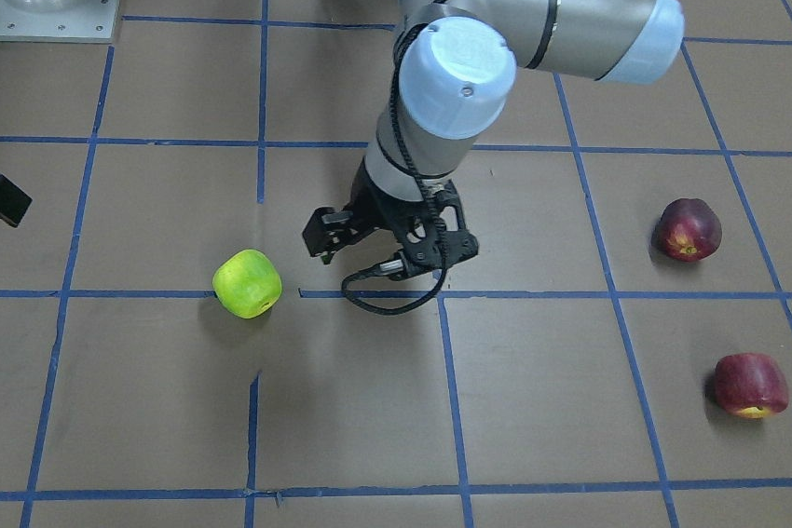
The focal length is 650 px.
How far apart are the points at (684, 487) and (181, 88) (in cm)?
86.0
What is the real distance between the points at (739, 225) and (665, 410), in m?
0.32
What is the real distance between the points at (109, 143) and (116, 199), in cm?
9.8
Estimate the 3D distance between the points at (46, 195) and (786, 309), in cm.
102.6
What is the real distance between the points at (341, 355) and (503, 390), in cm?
20.4
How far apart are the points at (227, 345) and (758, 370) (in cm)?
63.3
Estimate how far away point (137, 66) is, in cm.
103.3
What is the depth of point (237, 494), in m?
0.73
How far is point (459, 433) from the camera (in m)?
0.78
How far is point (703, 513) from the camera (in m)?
0.74
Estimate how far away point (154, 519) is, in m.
0.72
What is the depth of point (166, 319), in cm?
83.2
